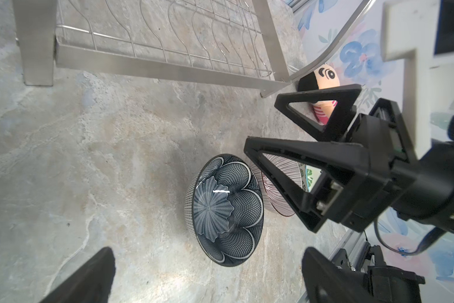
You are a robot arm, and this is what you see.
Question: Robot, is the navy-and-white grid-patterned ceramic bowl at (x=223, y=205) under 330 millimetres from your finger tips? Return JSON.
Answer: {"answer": true}

